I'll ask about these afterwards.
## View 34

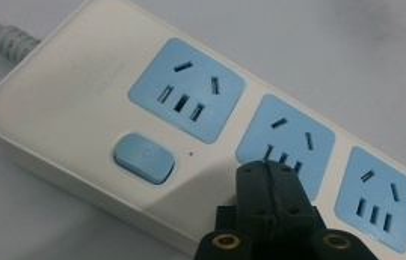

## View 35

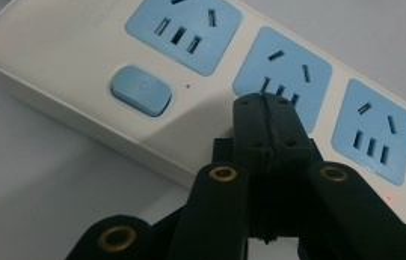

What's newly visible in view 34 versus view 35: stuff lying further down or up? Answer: up
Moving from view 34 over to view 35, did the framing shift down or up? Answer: down
